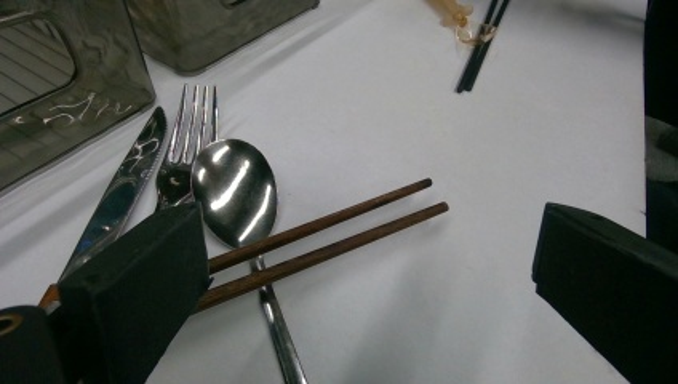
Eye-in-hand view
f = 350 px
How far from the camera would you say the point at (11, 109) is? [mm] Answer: About 136 mm.
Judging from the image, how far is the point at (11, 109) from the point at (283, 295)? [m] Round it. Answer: The distance is about 0.13 m.
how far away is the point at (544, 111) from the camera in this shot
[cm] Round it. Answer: The camera is 24 cm from the point at (544, 111).
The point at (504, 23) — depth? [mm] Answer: 322 mm or so.
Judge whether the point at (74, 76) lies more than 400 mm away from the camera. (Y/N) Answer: N
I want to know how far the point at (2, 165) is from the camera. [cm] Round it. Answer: Roughly 14 cm from the viewpoint.
